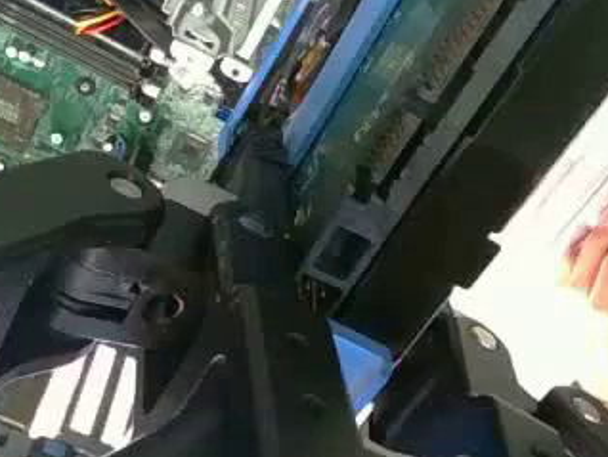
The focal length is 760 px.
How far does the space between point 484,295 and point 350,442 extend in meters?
0.482

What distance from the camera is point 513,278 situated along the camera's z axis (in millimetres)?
537

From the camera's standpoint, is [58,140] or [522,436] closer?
[522,436]

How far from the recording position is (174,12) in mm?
292

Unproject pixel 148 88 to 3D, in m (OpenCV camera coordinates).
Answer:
(-0.088, -0.079, 0.428)

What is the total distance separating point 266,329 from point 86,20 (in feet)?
1.027

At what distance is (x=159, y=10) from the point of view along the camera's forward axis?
36.0 cm

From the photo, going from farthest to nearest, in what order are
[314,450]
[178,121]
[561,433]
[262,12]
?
[178,121]
[262,12]
[561,433]
[314,450]

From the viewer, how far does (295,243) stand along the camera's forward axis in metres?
0.123

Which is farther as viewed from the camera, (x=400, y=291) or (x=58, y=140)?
(x=58, y=140)

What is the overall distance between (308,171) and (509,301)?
437 millimetres

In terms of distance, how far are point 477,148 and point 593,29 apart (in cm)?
2.1

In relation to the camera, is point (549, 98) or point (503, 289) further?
point (503, 289)

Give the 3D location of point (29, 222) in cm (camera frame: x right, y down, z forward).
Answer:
(-3.3, -0.1, 9.0)

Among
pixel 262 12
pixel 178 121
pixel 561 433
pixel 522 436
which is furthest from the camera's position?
pixel 178 121

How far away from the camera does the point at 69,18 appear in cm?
40.9

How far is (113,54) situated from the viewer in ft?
1.400

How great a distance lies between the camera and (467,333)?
12.2 cm

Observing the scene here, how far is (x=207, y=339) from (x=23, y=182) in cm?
3.1

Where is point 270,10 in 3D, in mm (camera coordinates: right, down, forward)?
(-13, -83, 292)

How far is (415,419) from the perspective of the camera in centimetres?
11.8

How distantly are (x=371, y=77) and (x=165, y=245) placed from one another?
44 millimetres

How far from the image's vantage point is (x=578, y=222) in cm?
51.6
